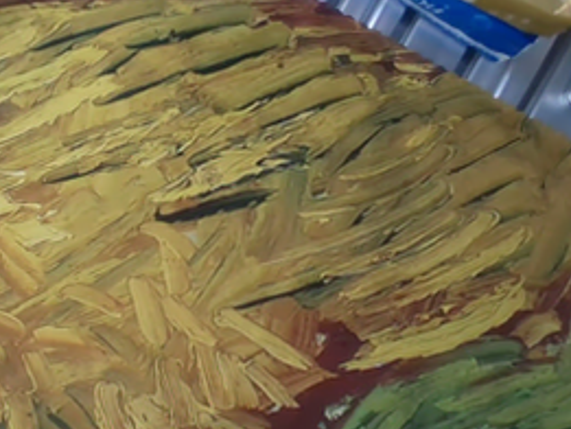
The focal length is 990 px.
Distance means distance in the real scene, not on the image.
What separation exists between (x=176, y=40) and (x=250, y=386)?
7.48 inches

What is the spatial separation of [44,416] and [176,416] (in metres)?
0.070

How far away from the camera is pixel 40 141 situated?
0.512 metres

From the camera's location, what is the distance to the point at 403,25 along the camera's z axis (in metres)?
0.547

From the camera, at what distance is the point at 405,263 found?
0.548m

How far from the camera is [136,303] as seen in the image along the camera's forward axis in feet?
1.719

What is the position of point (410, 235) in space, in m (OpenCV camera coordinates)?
(0.067, 0.011, 0.548)

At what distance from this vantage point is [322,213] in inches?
21.25

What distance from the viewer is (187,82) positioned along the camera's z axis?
525 millimetres

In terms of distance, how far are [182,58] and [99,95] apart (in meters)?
0.049

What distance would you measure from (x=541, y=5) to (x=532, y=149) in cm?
10.4

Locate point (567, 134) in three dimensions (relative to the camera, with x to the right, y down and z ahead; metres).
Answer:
(0.154, -0.044, 0.563)

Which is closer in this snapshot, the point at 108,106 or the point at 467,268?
the point at 108,106

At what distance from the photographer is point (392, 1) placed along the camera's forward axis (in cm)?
54.5

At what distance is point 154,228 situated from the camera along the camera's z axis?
1.720 feet

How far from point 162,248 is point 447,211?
0.157 metres

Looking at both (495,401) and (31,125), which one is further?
(495,401)

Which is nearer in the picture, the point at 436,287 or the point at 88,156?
the point at 88,156

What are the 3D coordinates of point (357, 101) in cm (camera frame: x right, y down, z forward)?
(3.9, -6.1, 54.1)

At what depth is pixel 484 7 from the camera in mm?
493

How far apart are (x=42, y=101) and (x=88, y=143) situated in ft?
0.107
